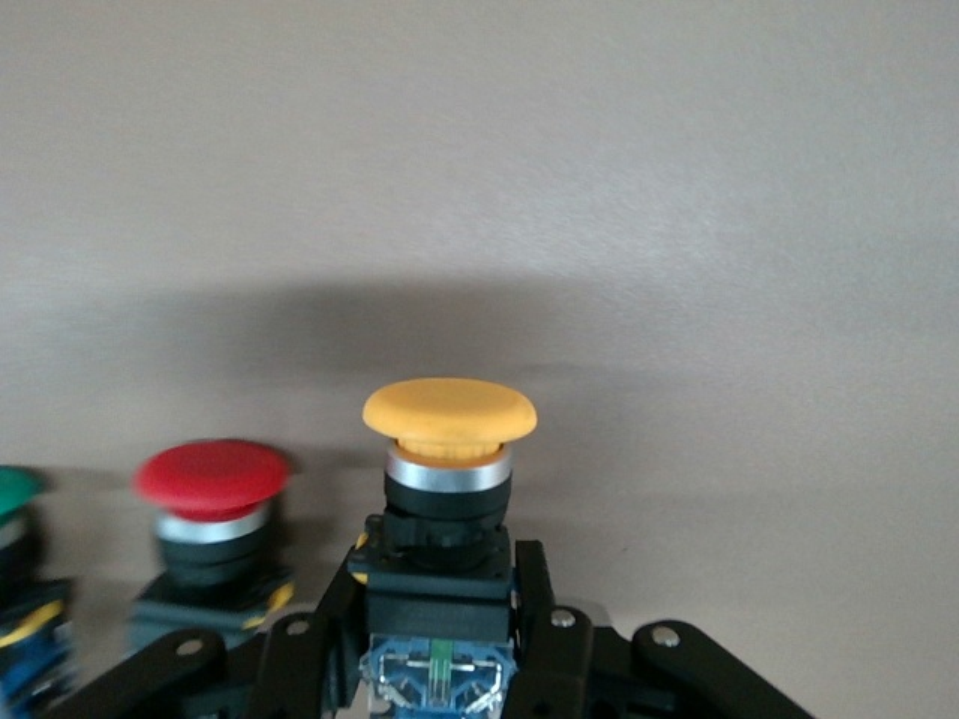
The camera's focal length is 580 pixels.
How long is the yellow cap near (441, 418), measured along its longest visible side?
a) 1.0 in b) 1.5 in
b
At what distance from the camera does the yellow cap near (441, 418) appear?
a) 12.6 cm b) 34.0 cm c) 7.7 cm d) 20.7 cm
a
